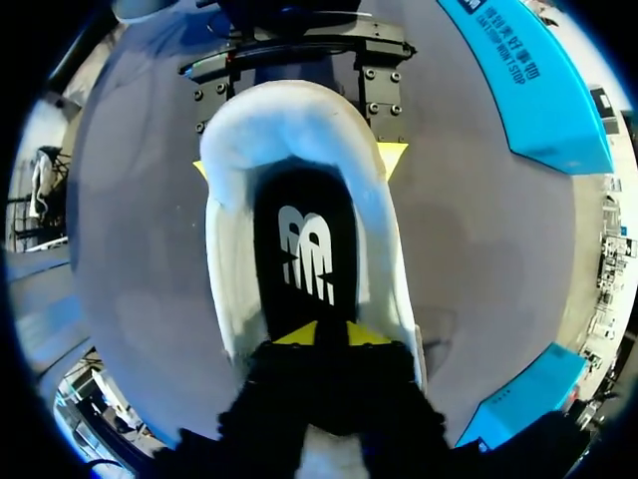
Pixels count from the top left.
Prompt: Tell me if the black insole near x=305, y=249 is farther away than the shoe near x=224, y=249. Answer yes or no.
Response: yes

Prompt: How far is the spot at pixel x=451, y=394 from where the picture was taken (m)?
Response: 0.205 m

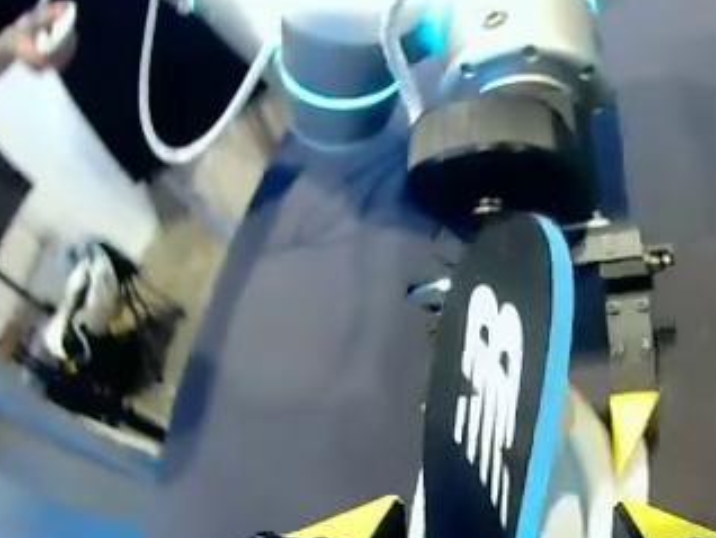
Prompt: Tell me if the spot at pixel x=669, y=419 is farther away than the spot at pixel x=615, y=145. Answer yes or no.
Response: no

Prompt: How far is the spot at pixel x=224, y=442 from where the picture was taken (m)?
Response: 0.383 m

